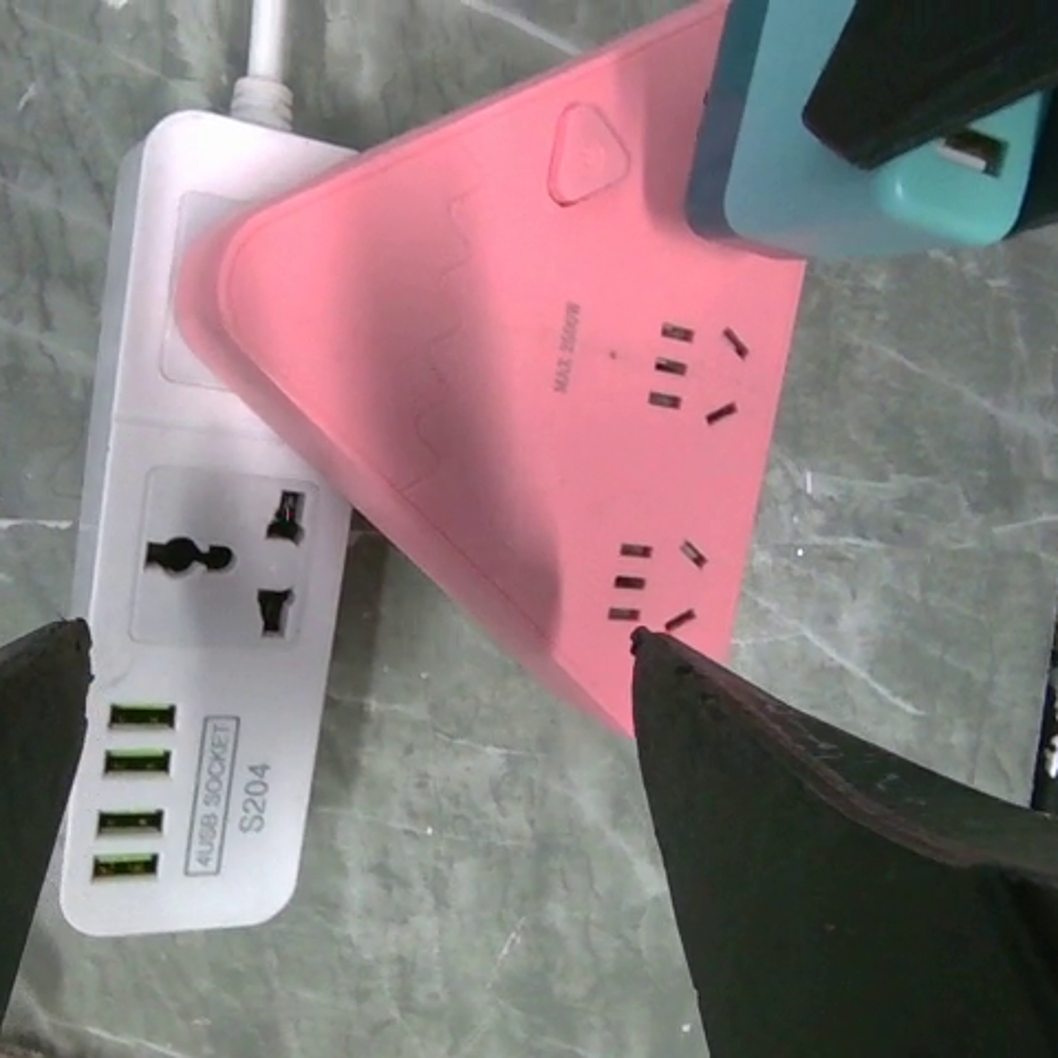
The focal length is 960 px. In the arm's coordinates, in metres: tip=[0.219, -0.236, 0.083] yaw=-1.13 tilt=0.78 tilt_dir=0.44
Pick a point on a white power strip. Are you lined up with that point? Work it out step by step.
White power strip: at (206, 574)
Spot straight below the gripper: (372, 577)
Gap right in the picture ≈ -0.030 m
Gap up in the picture ≈ 0.006 m
Picture right, in the arm's axes = (cos(yaw), sin(yaw)) = (cos(-1.13), sin(-1.13)) = (0.427, -0.904)
Picture up, in the arm's axes = (-sin(yaw), cos(yaw)) = (0.904, 0.427)
Move = gap right × picture right + gap up × picture up = -0.030 × (0.427, -0.904) + 0.006 × (0.904, 0.427) = (-0.007, 0.030) m
Target = tip + move = (0.219, -0.236) + (-0.007, 0.030) = (0.212, -0.206) m
Length of the move = √((-0.007)² + 0.030²) = 0.031 m
Lined up (within 0.02 m)? 0.031 ≥ 0.02, so no
